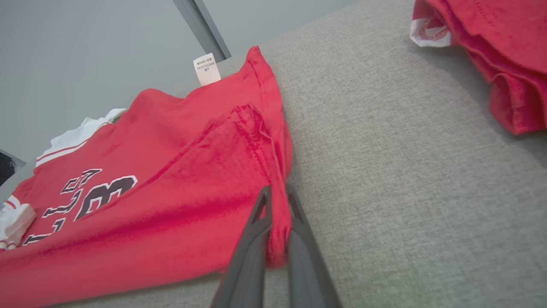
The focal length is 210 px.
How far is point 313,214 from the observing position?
120mm

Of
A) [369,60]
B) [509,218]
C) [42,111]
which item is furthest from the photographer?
[42,111]

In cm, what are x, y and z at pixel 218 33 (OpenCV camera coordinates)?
(-14.7, -37.2, 56.4)

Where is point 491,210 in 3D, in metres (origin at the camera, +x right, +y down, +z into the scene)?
(0.100, 0.018, 0.092)

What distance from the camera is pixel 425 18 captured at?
0.512ft

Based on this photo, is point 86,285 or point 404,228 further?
point 86,285

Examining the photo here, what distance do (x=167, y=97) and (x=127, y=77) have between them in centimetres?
54.1

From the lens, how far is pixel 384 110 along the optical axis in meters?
0.143

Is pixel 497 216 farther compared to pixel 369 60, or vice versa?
pixel 369 60

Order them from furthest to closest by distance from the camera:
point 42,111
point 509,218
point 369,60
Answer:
point 42,111
point 369,60
point 509,218

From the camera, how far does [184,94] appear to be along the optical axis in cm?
27.8

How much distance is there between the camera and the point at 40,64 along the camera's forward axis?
1.886ft

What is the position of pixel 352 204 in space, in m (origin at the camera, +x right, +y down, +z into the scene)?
(0.044, 0.018, 0.115)

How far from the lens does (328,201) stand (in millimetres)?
121

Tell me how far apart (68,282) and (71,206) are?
0.098 meters

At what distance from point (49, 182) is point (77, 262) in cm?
19.3

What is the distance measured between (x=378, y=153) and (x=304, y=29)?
24.1 cm

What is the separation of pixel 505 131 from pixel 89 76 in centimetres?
89.2

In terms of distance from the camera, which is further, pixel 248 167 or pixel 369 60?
pixel 369 60

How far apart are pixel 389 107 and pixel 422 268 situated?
10.1 centimetres

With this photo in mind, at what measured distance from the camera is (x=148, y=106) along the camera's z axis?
9.59 inches

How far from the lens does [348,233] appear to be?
4.28 inches

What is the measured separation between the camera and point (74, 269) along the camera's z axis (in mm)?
139
